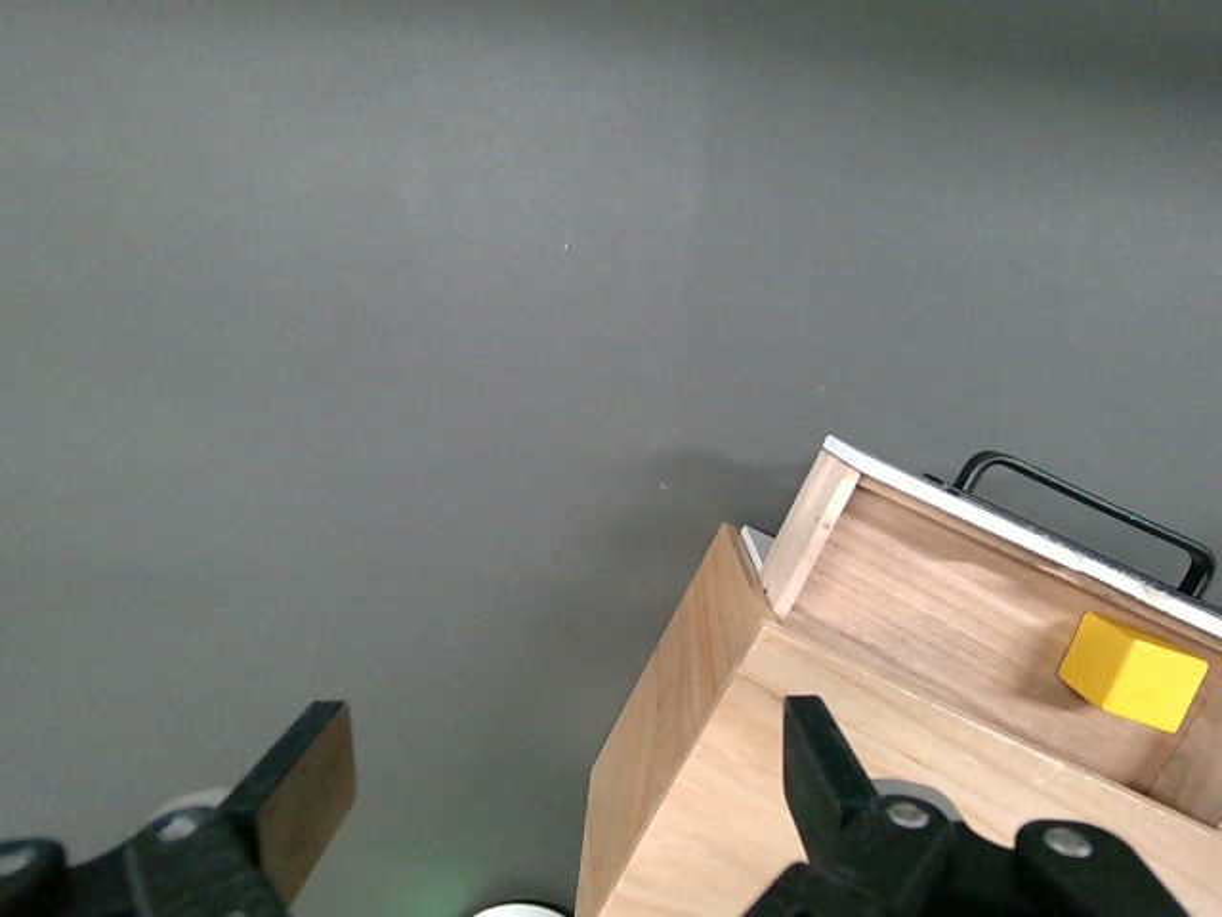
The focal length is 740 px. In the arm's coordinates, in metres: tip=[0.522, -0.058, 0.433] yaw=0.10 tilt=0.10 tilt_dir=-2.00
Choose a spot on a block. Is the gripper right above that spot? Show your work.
Block: at (1127, 669)
Where the gripper would land: (631, 450)
Error right in the image ≈ 0.300 m
Error up in the image ≈ -0.109 m
Image right, in the arm's axes = (cos(yaw), sin(yaw)) = (cos(0.10), sin(0.10)) = (0.995, 0.100)
Image up, in the arm's axes = (-sin(yaw), cos(yaw)) = (-0.100, 0.995)
Move = error right · image right + error up · image up = 0.300 · (0.995, 0.100) + (-0.109) · (-0.100, 0.995) = (0.309, -0.078) m
Goal = tip + move = (0.522, -0.058) + (0.309, -0.078) = (0.831, -0.136) m
Length of the move = √(0.309² + (-0.078)²) = 0.319 m
Lined up (within 0.02 m)? 0.319 ≥ 0.02, so no
